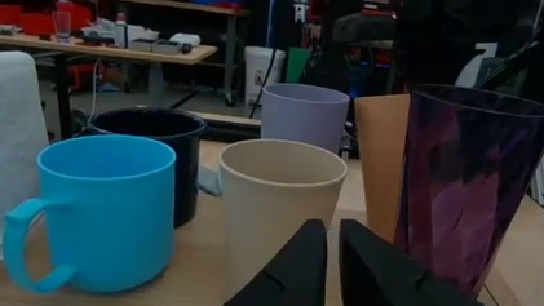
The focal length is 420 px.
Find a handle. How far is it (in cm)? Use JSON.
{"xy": [23, 213], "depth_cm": 23.0}
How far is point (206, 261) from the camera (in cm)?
34.4
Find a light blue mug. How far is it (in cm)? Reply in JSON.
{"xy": [105, 200], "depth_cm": 25.4}
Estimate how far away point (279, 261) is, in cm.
8.0
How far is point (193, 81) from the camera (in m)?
5.350
